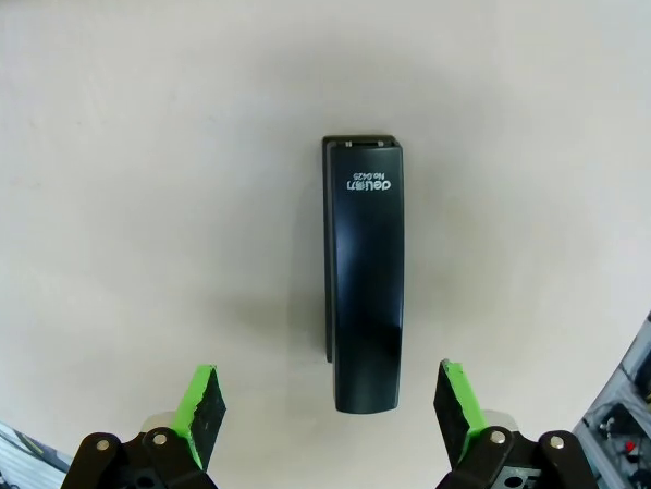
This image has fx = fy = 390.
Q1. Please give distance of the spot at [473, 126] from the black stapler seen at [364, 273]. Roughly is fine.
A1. 91 millimeters

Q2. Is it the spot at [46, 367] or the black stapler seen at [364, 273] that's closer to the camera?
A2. the black stapler seen at [364, 273]

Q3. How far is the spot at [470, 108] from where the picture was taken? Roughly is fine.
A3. 170 millimeters

